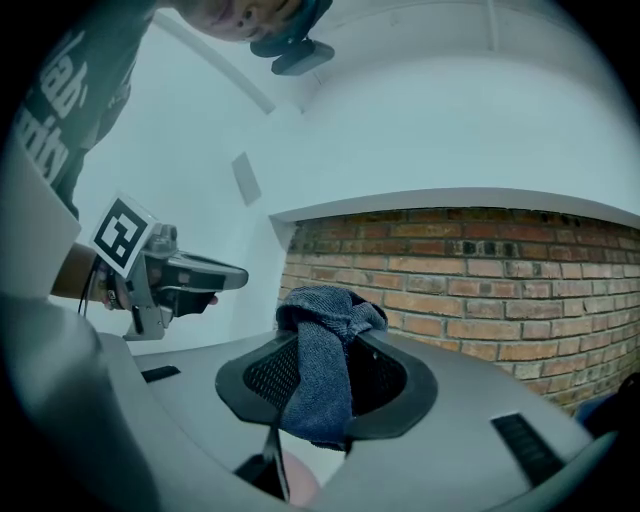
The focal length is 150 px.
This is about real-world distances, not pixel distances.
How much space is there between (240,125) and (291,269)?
2.799ft

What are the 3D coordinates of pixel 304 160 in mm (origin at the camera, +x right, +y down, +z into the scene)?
(-101, -441, 645)

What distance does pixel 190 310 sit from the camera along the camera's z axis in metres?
0.150

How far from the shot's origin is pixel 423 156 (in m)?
0.351

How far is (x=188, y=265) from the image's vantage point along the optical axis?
128mm

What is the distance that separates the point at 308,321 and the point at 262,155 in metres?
0.797

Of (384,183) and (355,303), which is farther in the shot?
(384,183)

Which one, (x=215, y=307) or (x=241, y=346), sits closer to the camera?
(x=241, y=346)

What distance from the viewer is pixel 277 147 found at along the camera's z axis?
688 mm

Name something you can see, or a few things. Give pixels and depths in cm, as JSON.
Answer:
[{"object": "dark blue cloth", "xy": [321, 390], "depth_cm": 7.6}]

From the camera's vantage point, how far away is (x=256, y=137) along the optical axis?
61.5 centimetres

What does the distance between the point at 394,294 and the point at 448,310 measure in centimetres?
16.7

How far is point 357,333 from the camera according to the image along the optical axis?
89 mm

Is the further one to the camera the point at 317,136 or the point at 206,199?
the point at 317,136

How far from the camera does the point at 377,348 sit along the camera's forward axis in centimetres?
7.1

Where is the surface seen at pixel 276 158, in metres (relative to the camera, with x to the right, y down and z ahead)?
(-0.254, -0.491, 0.684)

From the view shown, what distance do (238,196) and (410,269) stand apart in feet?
2.632

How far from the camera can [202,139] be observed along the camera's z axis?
495mm
